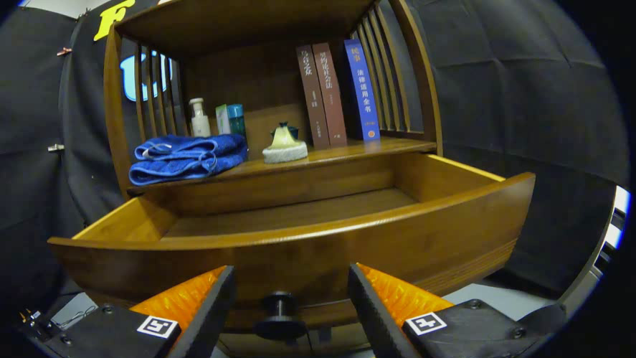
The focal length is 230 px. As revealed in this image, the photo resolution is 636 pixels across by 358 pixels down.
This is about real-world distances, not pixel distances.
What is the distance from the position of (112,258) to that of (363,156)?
1.092ft

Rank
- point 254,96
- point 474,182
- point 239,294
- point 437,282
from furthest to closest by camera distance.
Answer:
1. point 254,96
2. point 474,182
3. point 437,282
4. point 239,294

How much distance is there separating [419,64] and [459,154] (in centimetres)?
66.9

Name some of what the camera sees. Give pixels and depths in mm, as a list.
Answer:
- white bottle [198, 117]: 518 mm
- wooden drawer [330, 245]: 140 mm
- top shelf [257, 5]: 344 mm
- countertop [344, 156]: 340 mm
- folded blue towel [186, 157]: 320 mm
- green-and-teal box [231, 119]: 529 mm

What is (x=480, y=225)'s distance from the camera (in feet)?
0.519

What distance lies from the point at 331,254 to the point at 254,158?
378 millimetres

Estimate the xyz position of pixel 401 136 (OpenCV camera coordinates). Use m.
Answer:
(0.179, -0.101, 0.471)

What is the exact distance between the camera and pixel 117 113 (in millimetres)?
283

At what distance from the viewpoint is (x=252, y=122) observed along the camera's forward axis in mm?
651

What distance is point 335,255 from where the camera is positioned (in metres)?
0.142

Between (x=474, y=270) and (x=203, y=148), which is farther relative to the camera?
(x=203, y=148)

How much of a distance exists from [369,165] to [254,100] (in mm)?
400

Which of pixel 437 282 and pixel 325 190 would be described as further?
pixel 325 190

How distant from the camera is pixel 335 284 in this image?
0.148 meters

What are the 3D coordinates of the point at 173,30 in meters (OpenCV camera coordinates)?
(-0.315, -0.392, 0.349)

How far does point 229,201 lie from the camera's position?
0.470 m

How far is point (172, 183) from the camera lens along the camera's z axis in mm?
313

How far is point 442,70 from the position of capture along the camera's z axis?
76.9 centimetres
